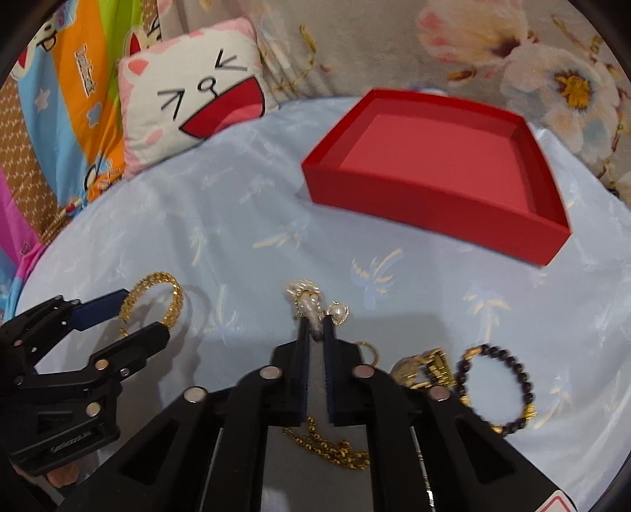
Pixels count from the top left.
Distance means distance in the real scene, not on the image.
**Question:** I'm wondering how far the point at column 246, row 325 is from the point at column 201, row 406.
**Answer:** around 0.103 m

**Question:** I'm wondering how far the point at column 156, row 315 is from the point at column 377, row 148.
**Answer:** around 0.305 m

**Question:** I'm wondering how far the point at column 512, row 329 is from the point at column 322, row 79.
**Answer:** around 0.526 m

